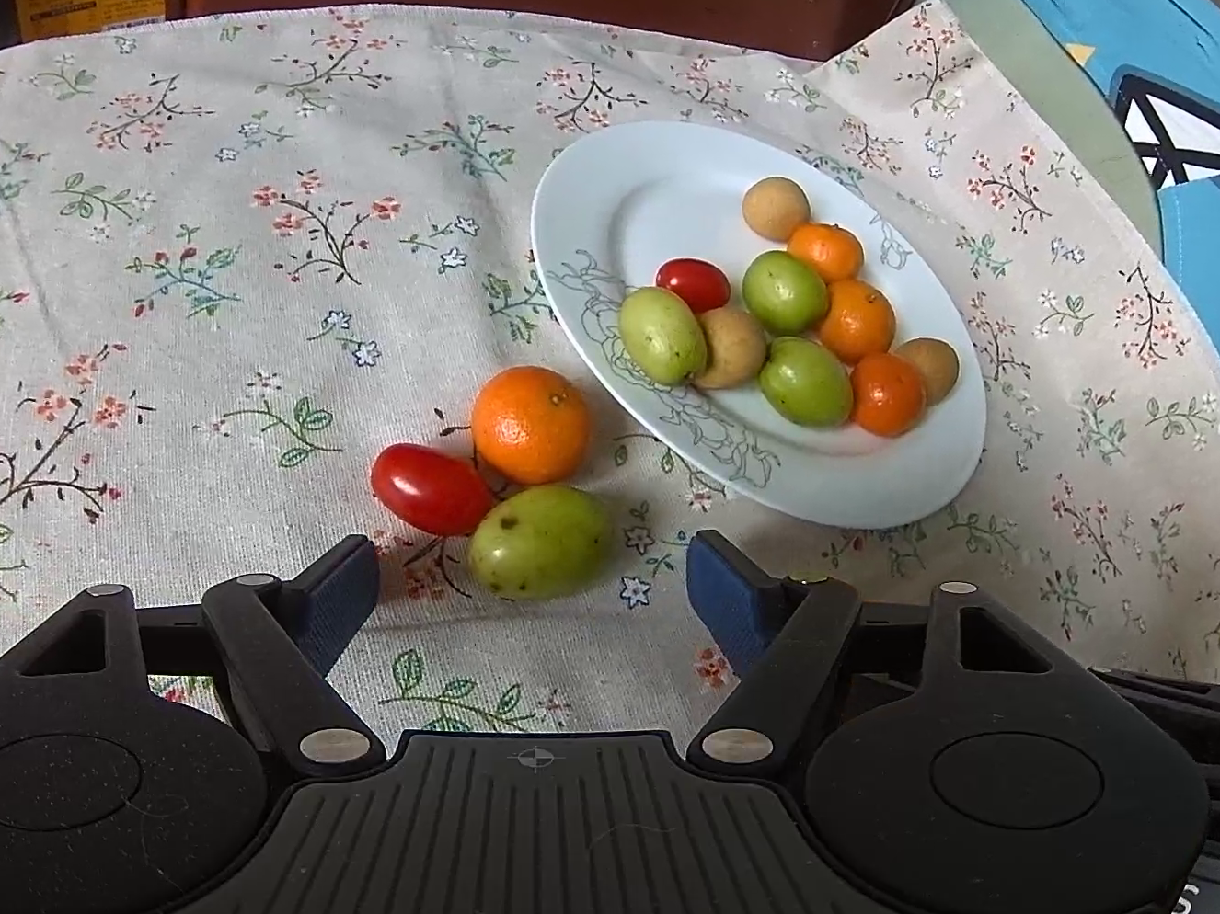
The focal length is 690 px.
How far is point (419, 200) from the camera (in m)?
0.243
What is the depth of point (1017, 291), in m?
0.331
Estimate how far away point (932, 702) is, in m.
0.061
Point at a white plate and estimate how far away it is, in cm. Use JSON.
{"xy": [636, 195], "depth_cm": 27.3}
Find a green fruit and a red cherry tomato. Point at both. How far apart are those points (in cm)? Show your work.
Green fruit: pixel (544, 543), depth ≈ 15.8 cm
Red cherry tomato: pixel (431, 490), depth ≈ 16.6 cm
Offset across the image ≈ 3.0 cm
Depth offset = 16.6 - 15.8 = 0.8 cm
Distance = √(offset across the image² + depth offset²) = √(3.0² + 0.8²) = 3.1 cm
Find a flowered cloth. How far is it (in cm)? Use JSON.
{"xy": [145, 295], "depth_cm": 19.4}
